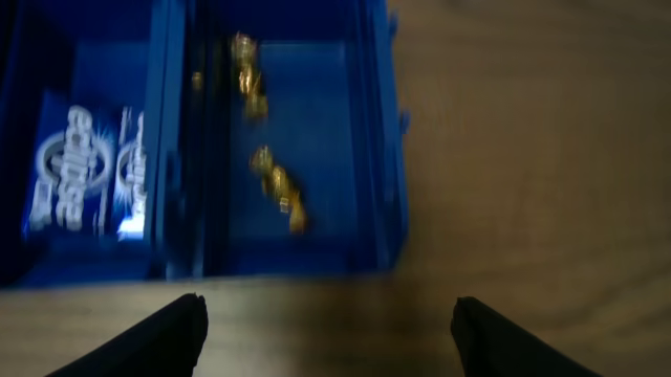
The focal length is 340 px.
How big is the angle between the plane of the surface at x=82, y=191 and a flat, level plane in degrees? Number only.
25
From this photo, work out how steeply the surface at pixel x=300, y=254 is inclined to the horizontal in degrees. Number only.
61
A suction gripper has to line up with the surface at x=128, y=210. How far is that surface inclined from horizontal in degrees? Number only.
11
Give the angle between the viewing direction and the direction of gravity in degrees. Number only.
16
